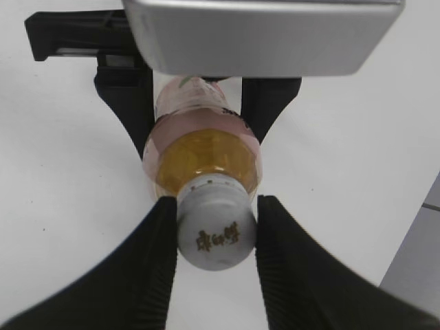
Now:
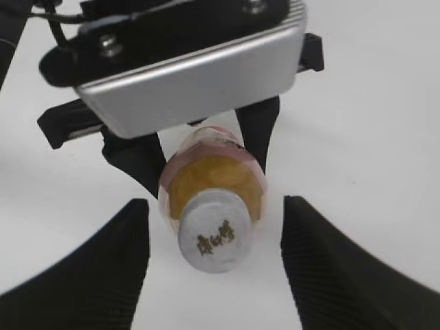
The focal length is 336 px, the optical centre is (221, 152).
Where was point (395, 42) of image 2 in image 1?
[395, 71]
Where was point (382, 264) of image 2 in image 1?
on the gripper
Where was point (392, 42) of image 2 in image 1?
[392, 70]
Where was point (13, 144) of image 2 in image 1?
out of view
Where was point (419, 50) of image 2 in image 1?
[413, 86]
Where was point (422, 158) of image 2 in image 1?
[383, 188]
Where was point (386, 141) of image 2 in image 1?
[357, 162]
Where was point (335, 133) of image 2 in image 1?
[315, 141]
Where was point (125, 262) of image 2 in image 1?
on the gripper
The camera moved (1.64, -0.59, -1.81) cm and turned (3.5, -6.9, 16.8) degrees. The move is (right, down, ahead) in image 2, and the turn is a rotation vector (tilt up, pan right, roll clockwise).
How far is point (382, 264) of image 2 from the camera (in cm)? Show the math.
Same point in image 1: it moves with the camera, so can't triangulate
Depth by eye ≈ 7.9 cm
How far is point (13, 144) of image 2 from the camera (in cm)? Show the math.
Same point in image 1: out of view, so can't triangulate
Depth by eye ≈ 31.2 cm
